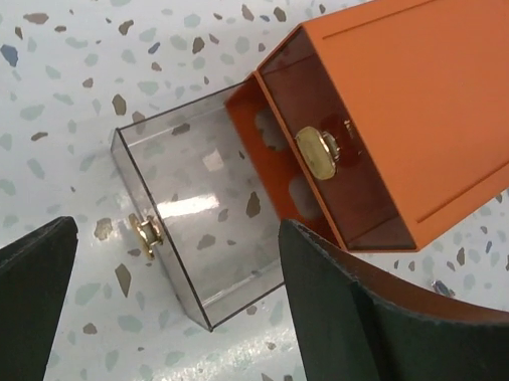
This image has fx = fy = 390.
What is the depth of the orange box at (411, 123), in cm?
26.6
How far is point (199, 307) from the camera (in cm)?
27.1
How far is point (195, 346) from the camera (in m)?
0.33
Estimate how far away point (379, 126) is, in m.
0.25
